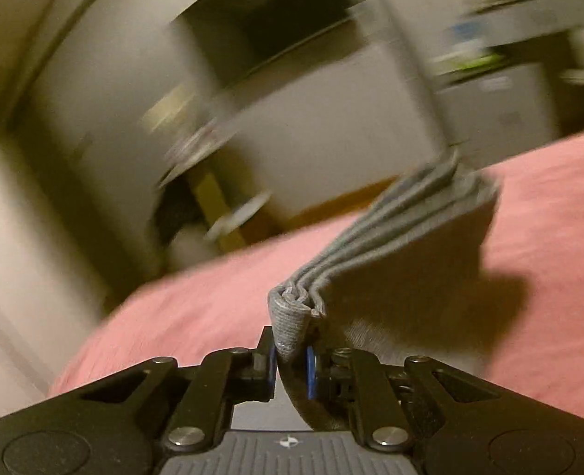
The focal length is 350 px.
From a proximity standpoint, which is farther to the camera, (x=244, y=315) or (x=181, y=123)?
(x=181, y=123)

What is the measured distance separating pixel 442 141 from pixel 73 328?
1946 millimetres

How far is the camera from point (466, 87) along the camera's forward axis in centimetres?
111.0

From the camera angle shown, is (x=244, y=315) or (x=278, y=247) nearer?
(x=244, y=315)

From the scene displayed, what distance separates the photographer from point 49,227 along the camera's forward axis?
2.69 m

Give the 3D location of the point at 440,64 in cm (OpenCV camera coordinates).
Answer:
(66.4, -78.9, 132.3)

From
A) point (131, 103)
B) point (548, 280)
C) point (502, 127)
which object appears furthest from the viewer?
point (131, 103)

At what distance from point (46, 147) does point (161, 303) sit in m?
2.57

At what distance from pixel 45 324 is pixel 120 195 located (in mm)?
1328

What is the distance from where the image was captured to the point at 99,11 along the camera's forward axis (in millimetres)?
1662

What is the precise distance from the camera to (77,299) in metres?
1.49

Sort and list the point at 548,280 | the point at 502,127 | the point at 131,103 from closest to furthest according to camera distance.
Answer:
the point at 548,280, the point at 502,127, the point at 131,103

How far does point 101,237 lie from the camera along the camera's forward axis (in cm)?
266.6

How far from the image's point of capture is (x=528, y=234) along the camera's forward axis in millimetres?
315

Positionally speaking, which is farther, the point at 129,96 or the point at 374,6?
the point at 129,96

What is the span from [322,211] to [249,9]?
122.0 centimetres

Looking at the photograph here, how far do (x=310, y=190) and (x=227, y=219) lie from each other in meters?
0.50

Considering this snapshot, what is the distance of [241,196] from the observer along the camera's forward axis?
6.781 feet

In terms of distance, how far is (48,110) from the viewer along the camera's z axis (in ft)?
7.09

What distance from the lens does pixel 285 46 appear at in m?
1.55

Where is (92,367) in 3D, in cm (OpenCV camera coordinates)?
(-43.9, 28.0, 63.4)

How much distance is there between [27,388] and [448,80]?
2178mm

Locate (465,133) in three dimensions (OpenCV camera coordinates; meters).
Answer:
(0.675, -0.414, 1.195)
